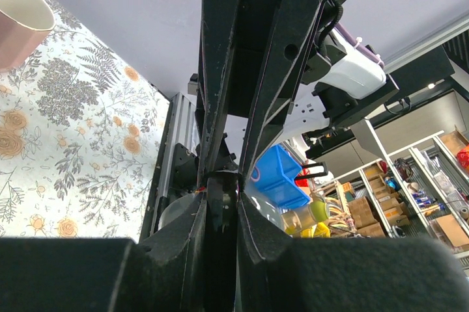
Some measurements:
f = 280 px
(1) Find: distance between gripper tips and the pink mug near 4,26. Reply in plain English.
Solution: Measured from the fingertips, the pink mug near 4,26 is 368mm away.
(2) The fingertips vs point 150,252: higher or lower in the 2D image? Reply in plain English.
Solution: The fingertips are higher in the 2D image.
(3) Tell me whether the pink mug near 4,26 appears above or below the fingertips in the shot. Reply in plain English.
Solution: In the shot, the pink mug near 4,26 is above the fingertips.
